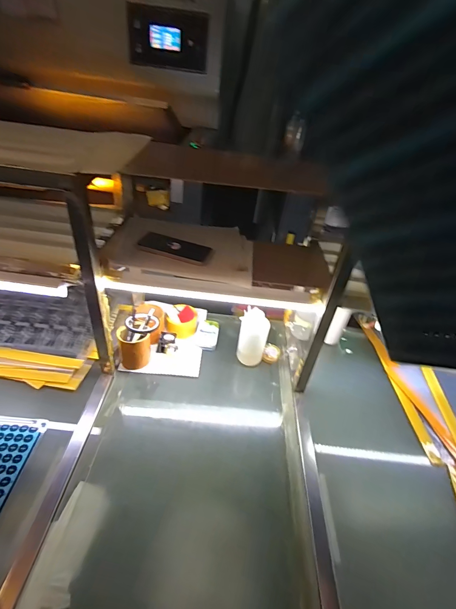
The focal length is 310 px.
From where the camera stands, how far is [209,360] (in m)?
0.921

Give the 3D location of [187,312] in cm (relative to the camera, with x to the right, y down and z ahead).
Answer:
(-12.9, 2.5, 100.3)

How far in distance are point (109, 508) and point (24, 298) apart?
0.774m

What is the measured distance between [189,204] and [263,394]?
1.306 metres

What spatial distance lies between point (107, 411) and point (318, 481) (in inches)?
20.02

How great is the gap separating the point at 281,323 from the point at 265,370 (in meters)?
0.225

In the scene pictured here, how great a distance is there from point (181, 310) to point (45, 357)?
15.74 inches

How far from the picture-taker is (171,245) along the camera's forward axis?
732mm

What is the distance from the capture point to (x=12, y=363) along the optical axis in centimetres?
84.6

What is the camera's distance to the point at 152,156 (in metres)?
2.247

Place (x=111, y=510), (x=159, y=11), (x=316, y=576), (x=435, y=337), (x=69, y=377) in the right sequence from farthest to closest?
(x=159, y=11)
(x=69, y=377)
(x=111, y=510)
(x=316, y=576)
(x=435, y=337)

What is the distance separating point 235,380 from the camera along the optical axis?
886 mm

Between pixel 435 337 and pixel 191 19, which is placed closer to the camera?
pixel 435 337

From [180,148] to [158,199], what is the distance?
74.1cm

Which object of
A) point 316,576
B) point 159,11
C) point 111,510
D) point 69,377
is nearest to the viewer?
point 316,576

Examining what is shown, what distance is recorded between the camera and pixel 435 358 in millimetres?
427

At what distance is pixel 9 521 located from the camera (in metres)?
0.567

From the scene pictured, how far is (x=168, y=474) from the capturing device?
2.197ft

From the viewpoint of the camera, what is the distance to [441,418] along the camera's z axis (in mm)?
851

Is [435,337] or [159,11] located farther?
[159,11]

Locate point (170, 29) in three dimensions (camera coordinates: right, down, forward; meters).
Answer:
(-0.343, -1.651, 1.874)

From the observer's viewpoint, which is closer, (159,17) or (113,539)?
(113,539)

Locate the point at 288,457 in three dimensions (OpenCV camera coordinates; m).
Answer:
(0.138, 0.346, 0.709)
